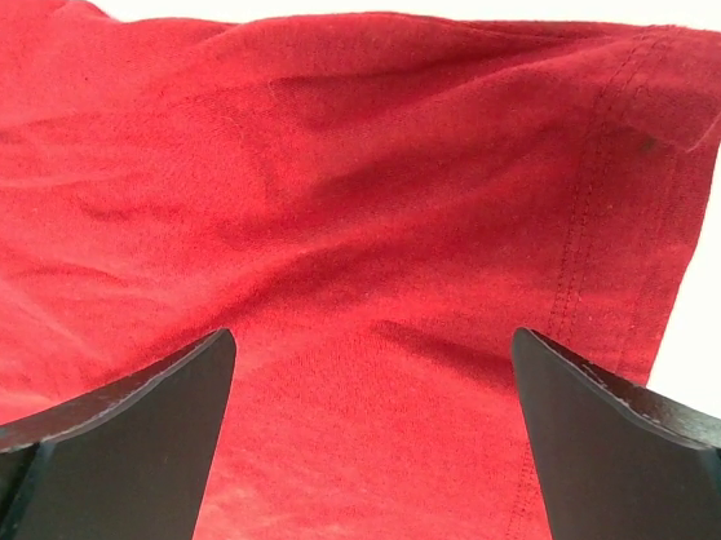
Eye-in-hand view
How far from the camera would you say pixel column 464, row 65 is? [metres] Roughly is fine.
0.14 m
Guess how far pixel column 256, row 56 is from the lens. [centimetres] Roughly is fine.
16 cm
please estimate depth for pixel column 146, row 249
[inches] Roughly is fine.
8 in
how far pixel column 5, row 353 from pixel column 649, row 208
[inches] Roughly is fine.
12 in
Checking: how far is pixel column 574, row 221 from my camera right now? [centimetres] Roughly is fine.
15 cm
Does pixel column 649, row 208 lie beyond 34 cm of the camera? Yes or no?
no
